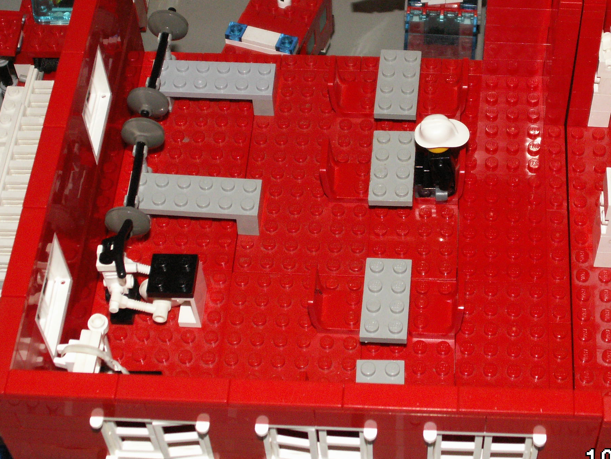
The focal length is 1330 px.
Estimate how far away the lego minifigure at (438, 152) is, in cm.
47.8
